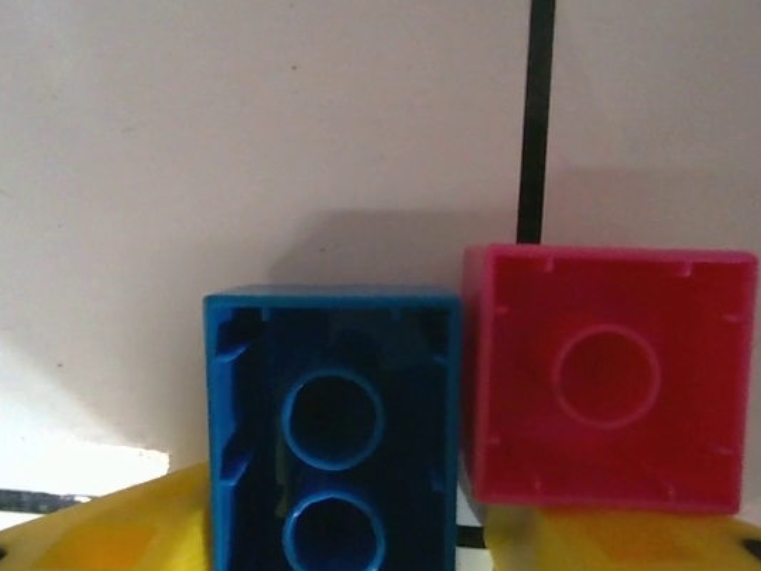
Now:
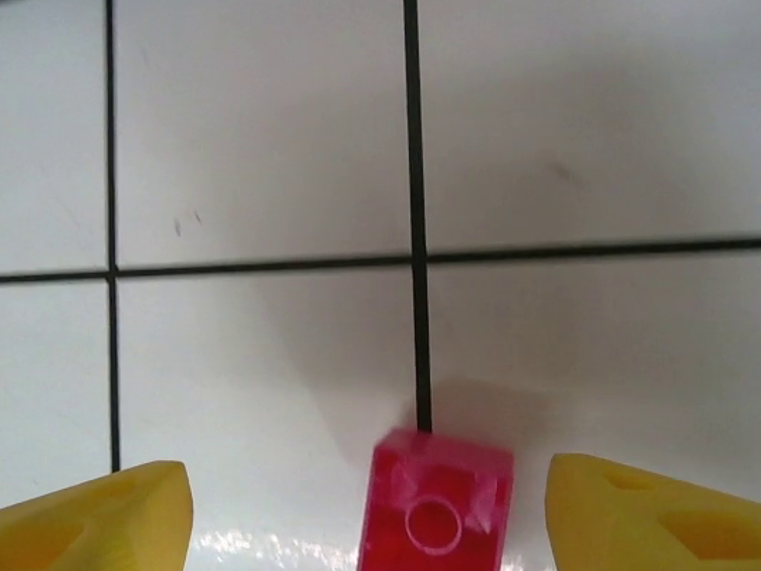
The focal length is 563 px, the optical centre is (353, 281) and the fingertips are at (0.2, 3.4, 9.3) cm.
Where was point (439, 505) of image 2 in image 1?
[615, 337]
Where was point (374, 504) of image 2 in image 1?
[496, 355]
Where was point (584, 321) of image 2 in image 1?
out of view
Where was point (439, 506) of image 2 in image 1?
[616, 338]
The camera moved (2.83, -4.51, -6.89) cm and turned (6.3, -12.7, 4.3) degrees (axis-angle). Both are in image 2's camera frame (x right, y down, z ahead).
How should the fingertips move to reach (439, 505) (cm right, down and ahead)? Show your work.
In image 1: (615, 337)
Lens distortion: small
With the camera's turn undone = (615, 337) rotated by (-6.3, 12.7, -4.3) degrees = (801, 385)
Shift in x = 801 - 439 = 362 px
Pixels from centre = 801 - 353 = 448 px
Depth = (focal length · move right - pixels from centre · move ahead) / shift = (563 · 2.83 - 448 · (-6.89)) / 362 = (1593.29 - (-3086.72)) / 362 = 4680.01 / 362 = 12.9 cm
Right of the camera = (x - centre x) · depth / focal length = (439 - 353) · 12.9 / 563 = 2.0 cm
Down from the camera = (y - centre y) · depth / focal length = (505 - 281) · 12.9 / 563 = 5.1 cm
Offset = (right, down, depth) - fingertips = (2.0, 5.1, 12.9) - (0.2, 3.4, 9.3) = (1.8, 1.7, 3.6) cm
Between the fingers? no
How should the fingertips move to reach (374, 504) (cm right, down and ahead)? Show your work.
In image 1: (496, 355)
Lens distortion: small
With the camera's turn undone = (496, 355) rotated by (-6.3, 12.7, -4.3) degrees = (653, 412)
Shift in x = 653 - 374 = 279 px
Pixels from centre = 653 - 353 = 300 px
Depth = (focal length · move right - pixels from centre · move ahead) / shift = (563 · 2.83 - 300 · (-6.89)) / 279 = (1593.29 - (-2067)) / 279 = 3660.29 / 279 = 13.1 cm
Right of the camera = (x - centre x) · depth / focal length = (374 - 353) · 13.1 / 563 = 0.5 cm
Down from the camera = (y - centre y) · depth / focal length = (504 - 281) · 13.1 / 563 = 5.2 cm
Offset = (right, down, depth) - fingertips = (0.5, 5.2, 13.1) - (0.2, 3.4, 9.3) = (0.3, 1.8, 3.8) cm
Between the fingers? no
